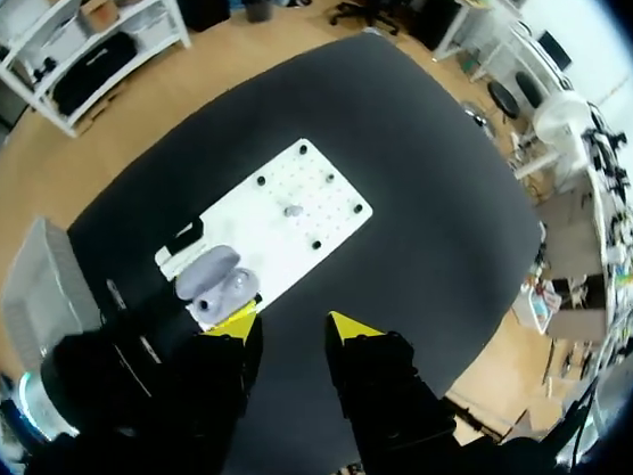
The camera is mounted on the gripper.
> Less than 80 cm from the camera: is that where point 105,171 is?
No
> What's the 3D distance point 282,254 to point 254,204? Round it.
Roughly 8 cm.
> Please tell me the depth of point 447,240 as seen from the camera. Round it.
Approximately 37 cm.
